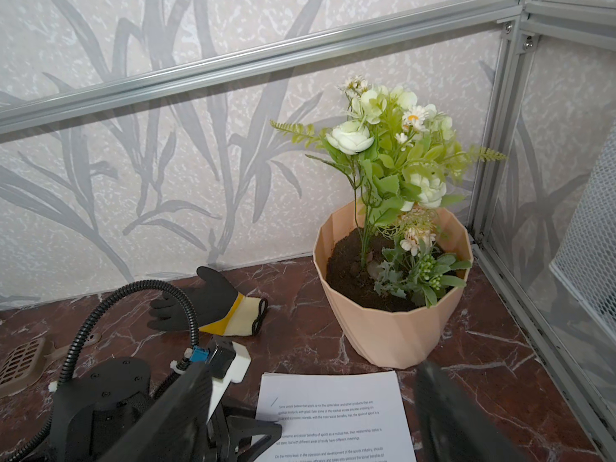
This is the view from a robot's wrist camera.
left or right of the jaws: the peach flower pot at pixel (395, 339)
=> Right
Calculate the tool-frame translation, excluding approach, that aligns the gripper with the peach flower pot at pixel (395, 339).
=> 9.9 cm right, then 19.8 cm down
